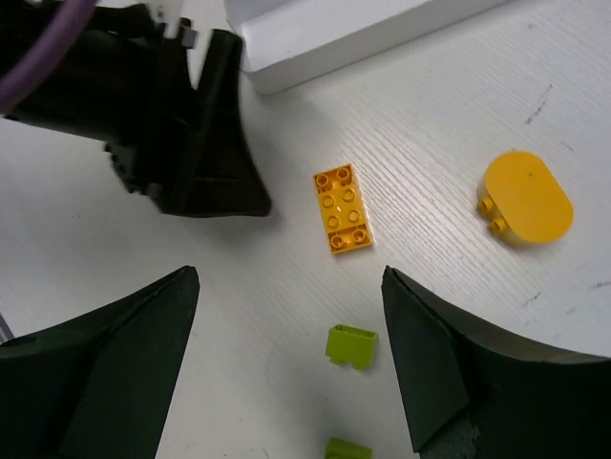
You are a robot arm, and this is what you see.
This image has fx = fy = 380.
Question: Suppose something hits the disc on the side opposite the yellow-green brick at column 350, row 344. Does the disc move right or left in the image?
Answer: Left.

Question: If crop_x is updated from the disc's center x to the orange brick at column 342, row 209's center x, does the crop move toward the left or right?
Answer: Left.

